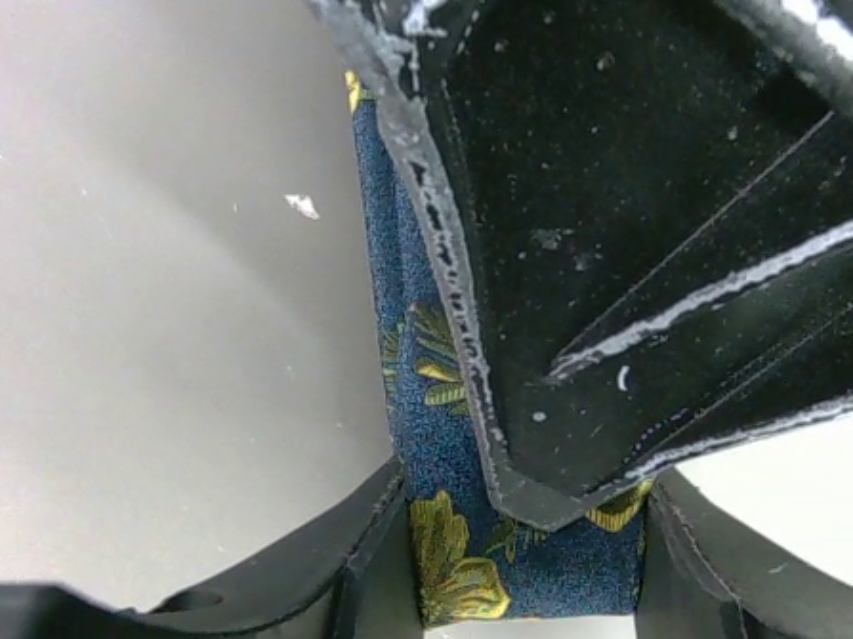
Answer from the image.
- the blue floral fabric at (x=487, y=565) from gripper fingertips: 31 millimeters.
